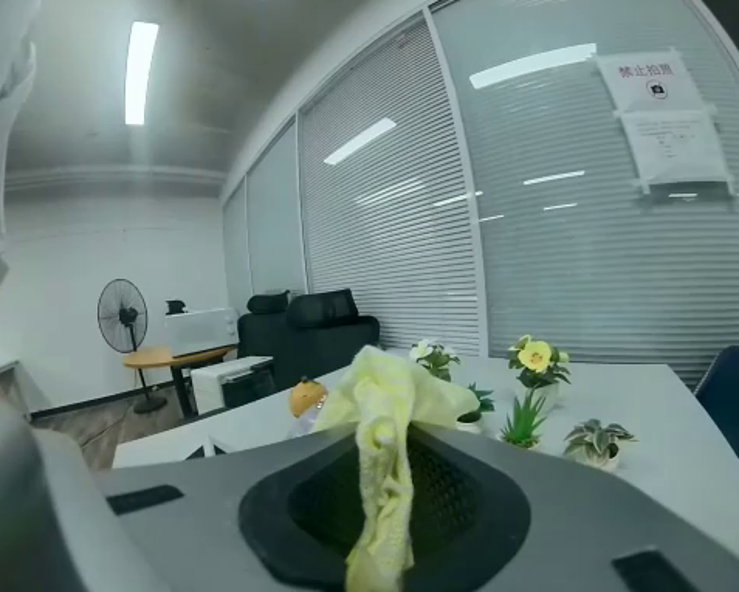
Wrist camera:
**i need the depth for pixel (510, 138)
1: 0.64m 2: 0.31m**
1: 0.64m

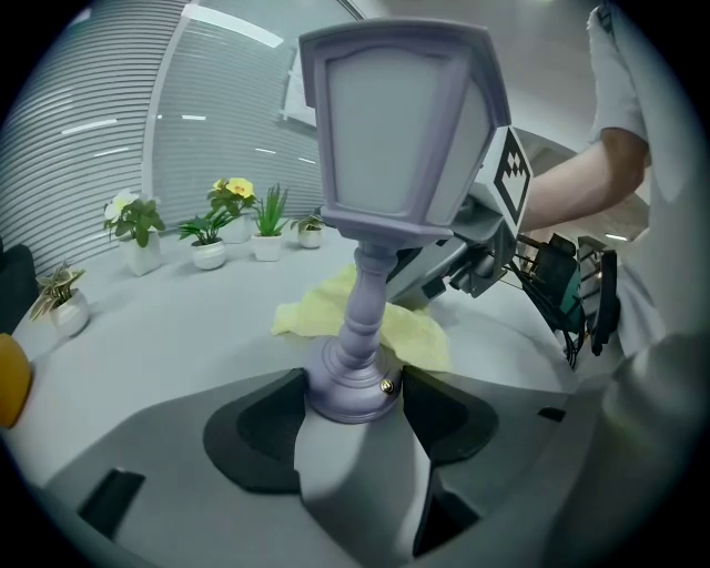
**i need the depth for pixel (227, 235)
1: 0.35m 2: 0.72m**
1: 0.35m

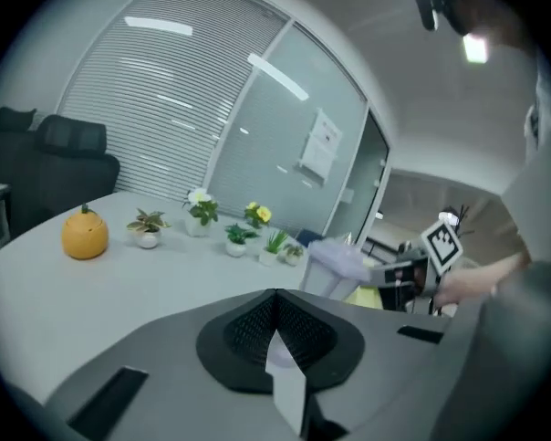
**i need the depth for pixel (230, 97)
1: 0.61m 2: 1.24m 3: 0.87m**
1: 0.61m

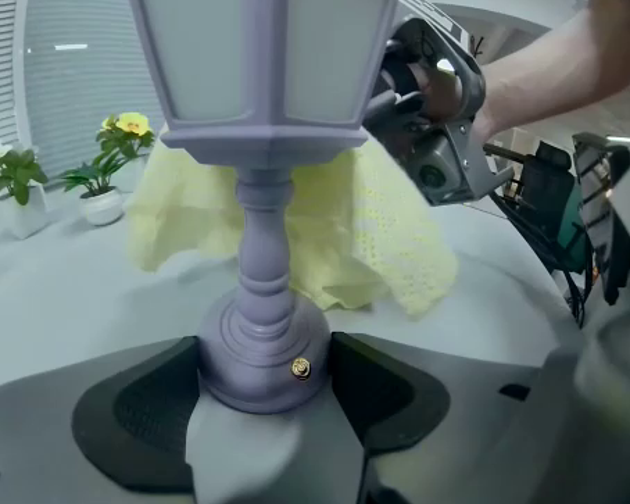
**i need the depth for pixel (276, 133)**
0.04m

